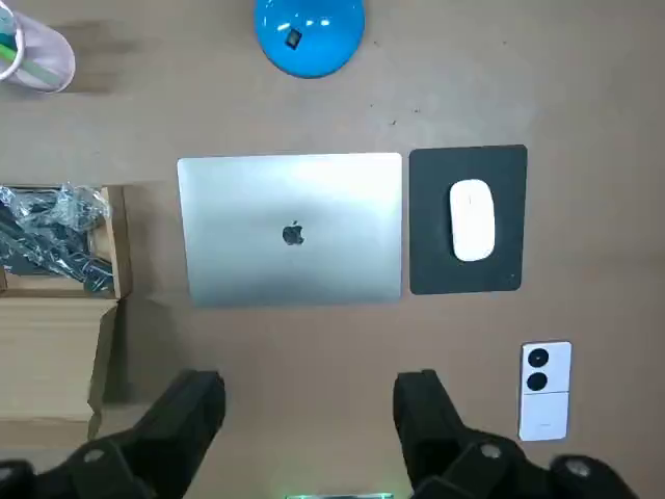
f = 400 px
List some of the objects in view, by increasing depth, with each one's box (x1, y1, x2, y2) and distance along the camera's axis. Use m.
- green pen: [0, 44, 61, 87], 0.487 m
- blue round object: [255, 0, 365, 78], 0.513 m
- clear plastic bag: [0, 184, 113, 292], 0.524 m
- cardboard box: [0, 187, 131, 448], 0.524 m
- white computer mouse: [450, 179, 495, 262], 0.542 m
- silver laptop: [178, 153, 402, 307], 0.566 m
- black mouse pad: [409, 146, 527, 294], 0.584 m
- white flip phone: [518, 341, 573, 441], 0.622 m

